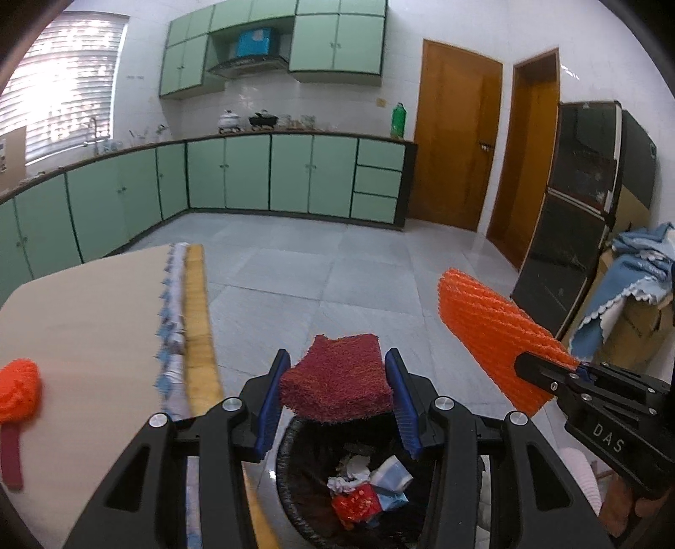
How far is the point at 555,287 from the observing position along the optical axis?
0.889 m

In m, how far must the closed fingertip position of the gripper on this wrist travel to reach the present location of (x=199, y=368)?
0.174

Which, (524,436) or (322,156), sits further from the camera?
(322,156)

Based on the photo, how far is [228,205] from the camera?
2.186 m

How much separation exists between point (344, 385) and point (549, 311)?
1.281 metres

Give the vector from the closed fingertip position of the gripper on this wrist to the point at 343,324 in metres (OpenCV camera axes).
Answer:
(0.024, 0.116, 0.934)

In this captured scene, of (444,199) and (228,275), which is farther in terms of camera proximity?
(444,199)

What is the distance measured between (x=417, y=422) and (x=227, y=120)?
2698 millimetres

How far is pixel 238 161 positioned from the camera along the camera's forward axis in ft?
6.412

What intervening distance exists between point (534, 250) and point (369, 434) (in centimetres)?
121.8

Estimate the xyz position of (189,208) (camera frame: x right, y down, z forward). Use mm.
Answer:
(-1508, -811, 2235)

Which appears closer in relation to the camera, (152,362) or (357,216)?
(152,362)

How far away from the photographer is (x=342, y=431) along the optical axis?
46.8 centimetres

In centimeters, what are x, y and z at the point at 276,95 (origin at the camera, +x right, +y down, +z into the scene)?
(-61.3, -192.9, 200.9)

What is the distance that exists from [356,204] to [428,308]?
118.6cm

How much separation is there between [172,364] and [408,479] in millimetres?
504

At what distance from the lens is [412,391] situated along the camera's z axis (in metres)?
0.083

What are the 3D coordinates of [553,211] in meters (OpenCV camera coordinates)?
(1.051, -0.372, 0.894)

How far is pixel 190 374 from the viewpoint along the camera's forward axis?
21.7cm

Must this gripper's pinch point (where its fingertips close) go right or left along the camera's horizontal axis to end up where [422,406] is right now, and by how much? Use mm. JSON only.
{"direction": "right", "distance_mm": 28}

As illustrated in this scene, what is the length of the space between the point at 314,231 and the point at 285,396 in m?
1.912

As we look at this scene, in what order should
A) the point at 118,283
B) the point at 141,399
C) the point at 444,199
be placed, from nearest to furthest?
the point at 141,399
the point at 118,283
the point at 444,199

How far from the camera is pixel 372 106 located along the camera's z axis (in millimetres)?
2005

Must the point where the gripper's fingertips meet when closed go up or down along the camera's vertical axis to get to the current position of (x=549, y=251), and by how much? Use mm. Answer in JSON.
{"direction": "up", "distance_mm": 216}

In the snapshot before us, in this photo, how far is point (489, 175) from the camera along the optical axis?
216.8 cm

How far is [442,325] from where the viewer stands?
1100 millimetres

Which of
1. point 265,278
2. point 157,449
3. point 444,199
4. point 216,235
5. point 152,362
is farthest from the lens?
point 444,199
